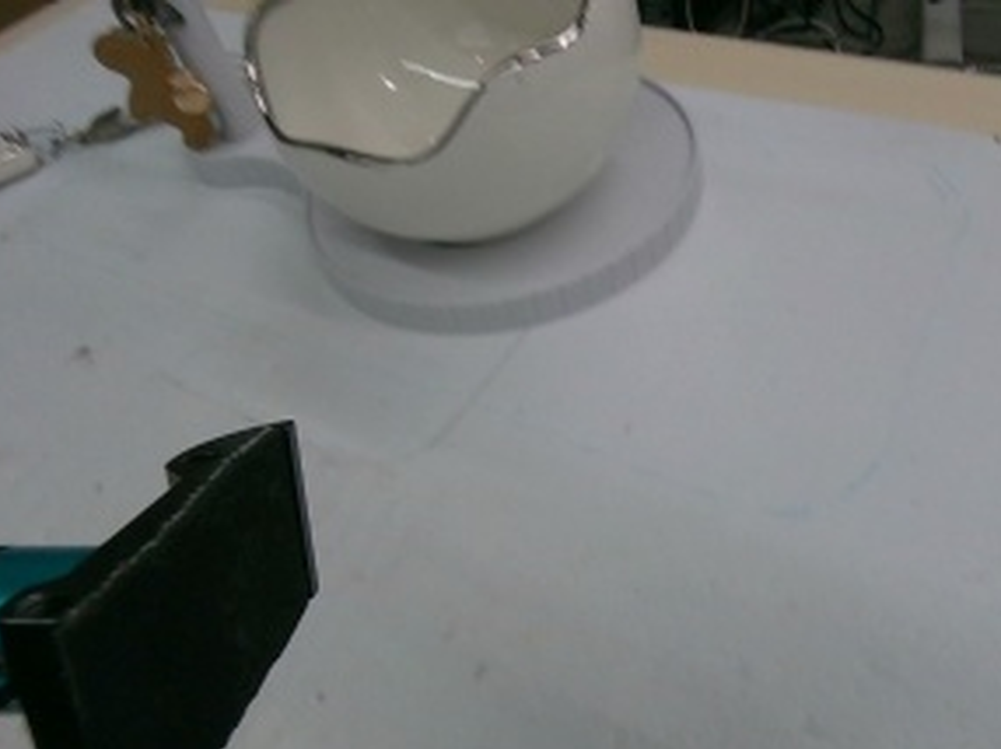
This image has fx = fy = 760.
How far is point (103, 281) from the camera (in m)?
0.332
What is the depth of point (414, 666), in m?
0.208
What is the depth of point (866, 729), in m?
0.184
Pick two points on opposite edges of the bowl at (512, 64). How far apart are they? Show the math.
True span ≈ 12.1 cm
Edge pixels: (267, 120), (624, 120)
Apparent span = 624 − 267 = 357 px
